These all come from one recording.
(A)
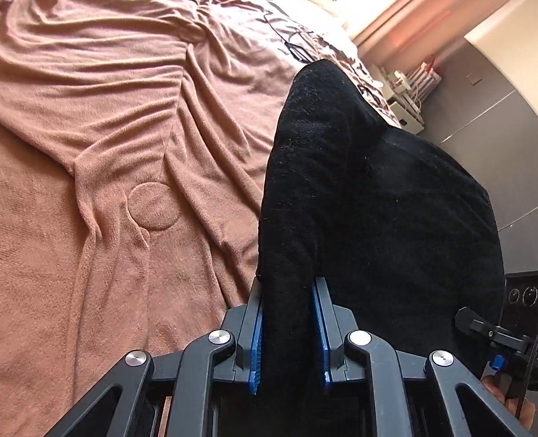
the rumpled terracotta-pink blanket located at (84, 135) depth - 22.8 cm.
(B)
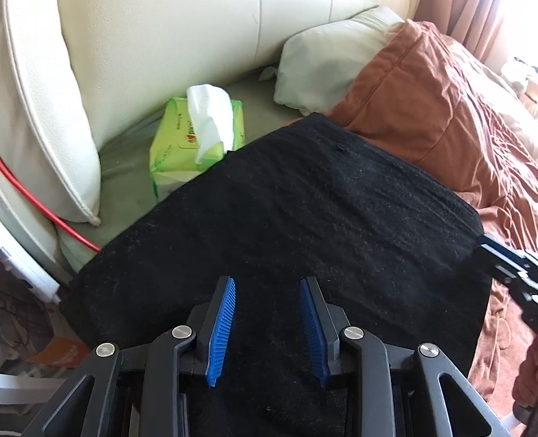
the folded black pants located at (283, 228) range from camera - 15.4 cm.
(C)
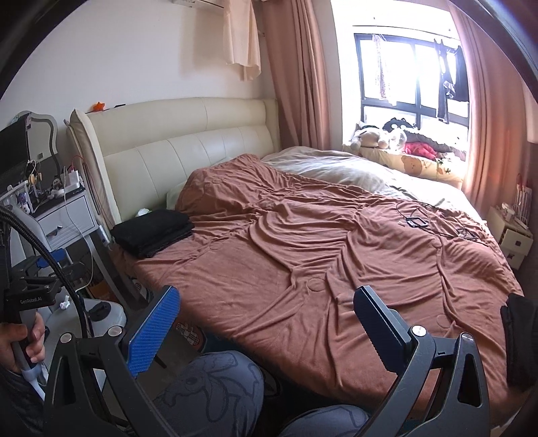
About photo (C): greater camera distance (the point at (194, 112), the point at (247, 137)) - The point at (247, 137).
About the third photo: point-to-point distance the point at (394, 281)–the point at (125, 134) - 117.7 cm.
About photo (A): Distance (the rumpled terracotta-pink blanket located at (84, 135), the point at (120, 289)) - 16.2 cm.
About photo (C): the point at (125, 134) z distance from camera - 78.1 cm.
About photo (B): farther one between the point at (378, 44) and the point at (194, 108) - The point at (378, 44).
